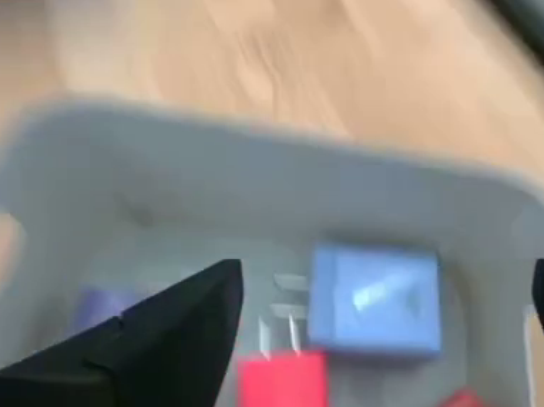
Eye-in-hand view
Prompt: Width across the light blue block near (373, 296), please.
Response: Approximately 5.5 centimeters.

